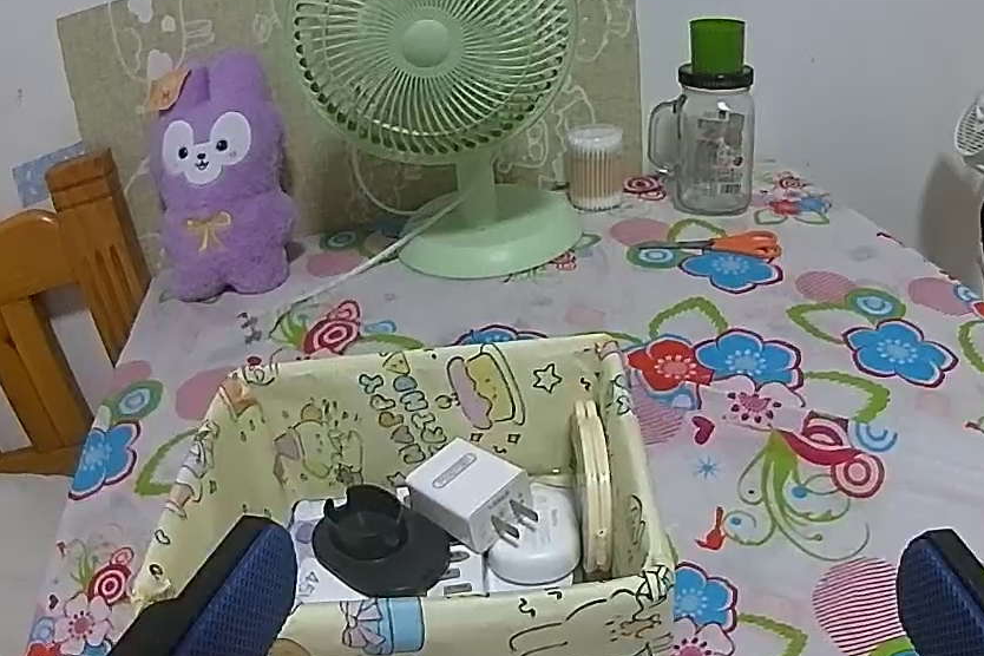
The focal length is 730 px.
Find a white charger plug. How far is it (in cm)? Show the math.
Position in the image: (465, 490)
Edges: (426, 460), (521, 529)
Span in the image = sqrt((521 - 426)^2 + (529 - 460)^2) = 117 px
True span: about 5.6 cm
Depth = focal length * true span / span in the image = 730 * 5.6 / 117 = 34.9 cm
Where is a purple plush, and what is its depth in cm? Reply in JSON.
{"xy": [220, 176], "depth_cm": 57.1}
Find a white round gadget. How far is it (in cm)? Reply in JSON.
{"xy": [532, 540], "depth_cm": 32.5}
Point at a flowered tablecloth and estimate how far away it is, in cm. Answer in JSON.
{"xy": [820, 435], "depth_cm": 41.9}
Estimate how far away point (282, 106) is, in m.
0.652
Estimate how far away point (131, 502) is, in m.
0.385
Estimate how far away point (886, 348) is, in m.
0.492
